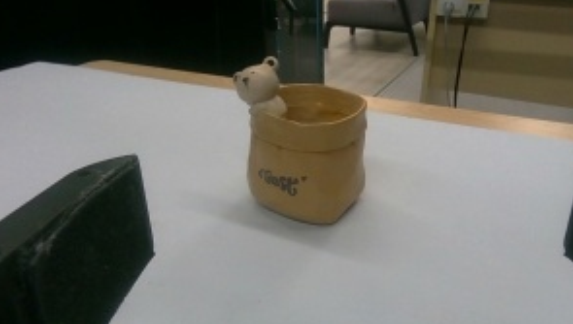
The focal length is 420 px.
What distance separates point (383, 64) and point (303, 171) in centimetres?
303.5

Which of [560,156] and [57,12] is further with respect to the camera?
[57,12]

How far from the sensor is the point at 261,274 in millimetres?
251

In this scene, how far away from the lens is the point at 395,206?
0.304 metres

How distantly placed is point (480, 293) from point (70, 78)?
611 mm

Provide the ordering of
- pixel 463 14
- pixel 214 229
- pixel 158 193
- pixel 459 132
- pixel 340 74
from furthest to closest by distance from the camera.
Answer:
pixel 340 74, pixel 463 14, pixel 459 132, pixel 158 193, pixel 214 229

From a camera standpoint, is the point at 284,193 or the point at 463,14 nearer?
the point at 284,193

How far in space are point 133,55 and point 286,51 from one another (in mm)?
620

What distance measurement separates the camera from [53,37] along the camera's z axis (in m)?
1.434

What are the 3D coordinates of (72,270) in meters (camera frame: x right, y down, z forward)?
(-0.033, 0.017, 0.069)

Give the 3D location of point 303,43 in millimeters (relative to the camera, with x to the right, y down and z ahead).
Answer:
(89, -562, 2036)

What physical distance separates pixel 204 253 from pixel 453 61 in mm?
1463

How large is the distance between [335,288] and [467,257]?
85 mm

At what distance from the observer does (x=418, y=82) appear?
8.873 ft

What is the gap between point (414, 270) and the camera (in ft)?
0.790

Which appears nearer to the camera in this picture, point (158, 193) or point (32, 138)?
point (158, 193)

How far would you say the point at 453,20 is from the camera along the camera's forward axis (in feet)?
4.749

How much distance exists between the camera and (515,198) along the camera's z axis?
29.9cm

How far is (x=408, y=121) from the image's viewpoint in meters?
0.440

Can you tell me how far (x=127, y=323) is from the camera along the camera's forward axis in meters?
0.227

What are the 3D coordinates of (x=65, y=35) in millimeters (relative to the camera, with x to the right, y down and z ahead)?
(-717, -411, 1469)

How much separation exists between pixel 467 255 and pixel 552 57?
138.7 cm

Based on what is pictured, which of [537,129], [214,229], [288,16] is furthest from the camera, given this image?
[288,16]
